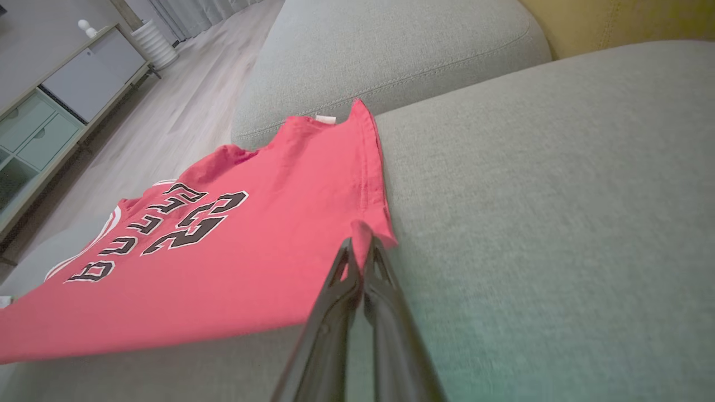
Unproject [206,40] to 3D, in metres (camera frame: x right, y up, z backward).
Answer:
(-1.495, 1.819, -2.663)

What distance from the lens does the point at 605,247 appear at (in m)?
0.147

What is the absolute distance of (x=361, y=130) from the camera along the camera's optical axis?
282mm

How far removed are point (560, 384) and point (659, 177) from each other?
142 millimetres

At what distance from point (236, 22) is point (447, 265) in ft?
11.336

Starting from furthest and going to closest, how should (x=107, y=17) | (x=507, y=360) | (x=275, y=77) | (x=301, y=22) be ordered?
(x=107, y=17), (x=301, y=22), (x=275, y=77), (x=507, y=360)

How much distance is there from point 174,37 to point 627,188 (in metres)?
4.264

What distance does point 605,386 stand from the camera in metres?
0.116

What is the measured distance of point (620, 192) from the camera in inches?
6.34

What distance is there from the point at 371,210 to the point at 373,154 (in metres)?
0.069

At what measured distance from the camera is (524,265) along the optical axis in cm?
15.5

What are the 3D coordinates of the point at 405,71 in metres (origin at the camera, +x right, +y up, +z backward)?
(0.070, 0.222, -0.397)

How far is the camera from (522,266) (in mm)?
155

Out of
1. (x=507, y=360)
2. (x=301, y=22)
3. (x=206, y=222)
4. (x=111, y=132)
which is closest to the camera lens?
(x=507, y=360)

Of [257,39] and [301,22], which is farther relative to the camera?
[257,39]

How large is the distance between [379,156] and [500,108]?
116mm

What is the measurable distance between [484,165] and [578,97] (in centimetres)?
10.8

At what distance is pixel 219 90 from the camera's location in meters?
1.669

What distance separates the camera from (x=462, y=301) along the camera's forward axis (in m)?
0.155

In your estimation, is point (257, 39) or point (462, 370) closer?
point (462, 370)

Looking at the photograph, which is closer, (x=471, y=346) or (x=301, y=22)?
(x=471, y=346)

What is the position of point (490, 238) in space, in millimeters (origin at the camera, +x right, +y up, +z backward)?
(83, -9, -170)

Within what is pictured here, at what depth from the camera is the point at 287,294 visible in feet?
0.572
